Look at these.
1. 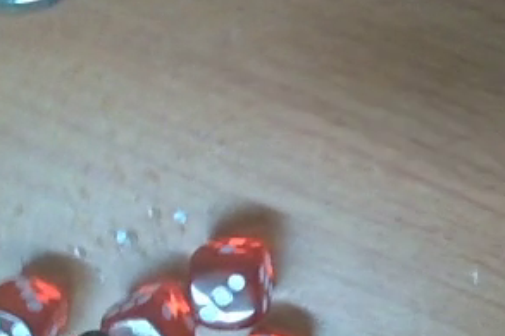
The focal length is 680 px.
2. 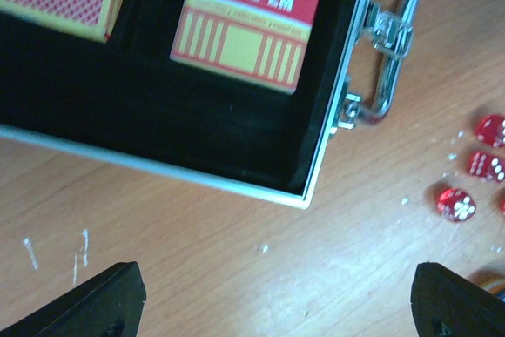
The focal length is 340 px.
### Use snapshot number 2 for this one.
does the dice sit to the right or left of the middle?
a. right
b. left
a.

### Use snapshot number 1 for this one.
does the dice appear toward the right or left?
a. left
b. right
a.

